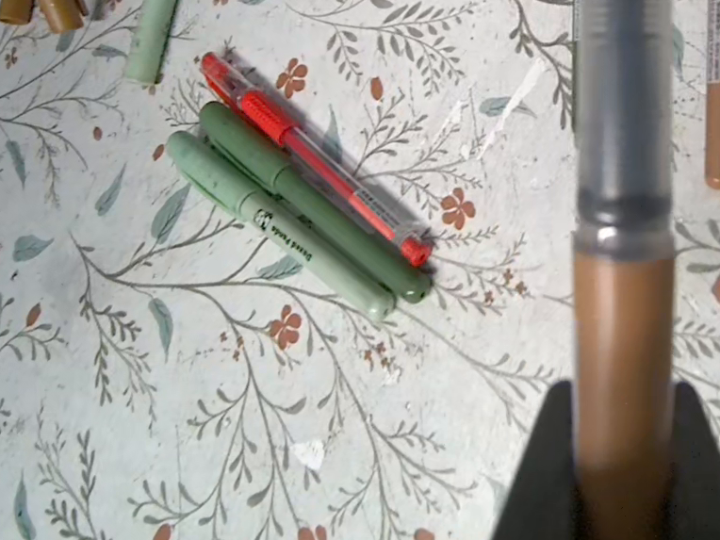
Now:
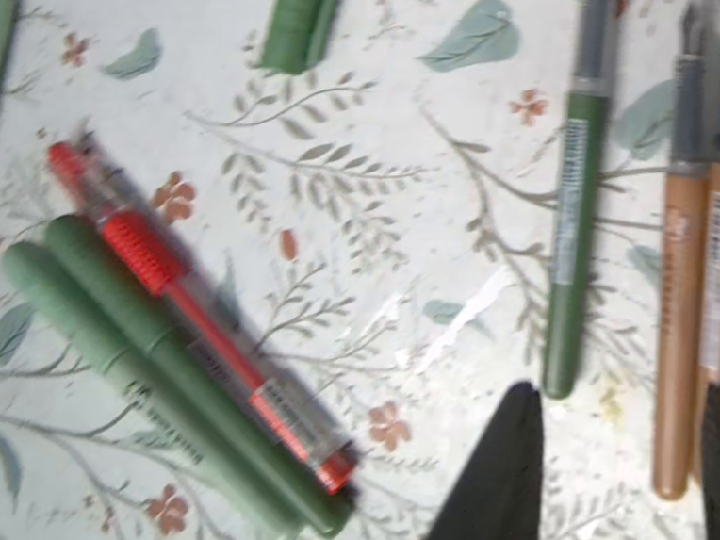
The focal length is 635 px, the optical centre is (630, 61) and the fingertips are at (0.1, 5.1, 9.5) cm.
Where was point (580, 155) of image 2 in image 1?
out of view
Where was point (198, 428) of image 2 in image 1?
[308, 234]
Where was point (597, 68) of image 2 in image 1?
out of view
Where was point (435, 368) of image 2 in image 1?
[491, 151]
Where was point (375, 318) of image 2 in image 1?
[443, 125]
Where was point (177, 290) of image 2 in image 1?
[294, 138]
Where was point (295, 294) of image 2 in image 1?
[382, 125]
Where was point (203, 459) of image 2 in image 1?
[312, 257]
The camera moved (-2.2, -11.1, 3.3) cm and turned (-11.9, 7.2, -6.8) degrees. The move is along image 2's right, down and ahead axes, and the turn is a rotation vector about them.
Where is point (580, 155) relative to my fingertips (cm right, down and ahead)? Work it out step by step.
Match in image 1: out of view, so can't triangulate
Depth by eye ≈ 17.5 cm
Right of the camera ≈ -1.4 cm
Down from the camera ≈ 2.4 cm
From the fingertips = (right, down, depth) - fingertips = (-1.4, 2.4, 17.5) - (0.1, 5.1, 9.5) = (-1.5, -2.7, 8.0) cm
Between the fingers? no
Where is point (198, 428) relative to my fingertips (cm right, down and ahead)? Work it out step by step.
Match in image 1: (308, 234)
Lens distortion: small
With the camera's turn undone = (308, 234) rotated by (11.9, -7.2, 6.8) degrees = (200, 60)
Parallax in y = 60 - 428 = -368 px
Pixels from centre = 60 - 61 = -1 px
Depth = (focal length * move down - pixels from centre * move ahead) / parallax = (635 * (-11.1) - (-1) * 3.3) / (-368) = (-7048.5 - (-3.3)) / (-368) = -7045.2 / (-368) = 19.1 cm
Right of the camera ≈ -13.0 cm
Down from the camera ≈ 10.3 cm
From the fingertips = (right, down, depth) - fingertips = (-13.0, 10.3, 19.1) - (0.1, 5.1, 9.5) = (-13.1, 5.2, 9.6) cm
Between the fingers? no
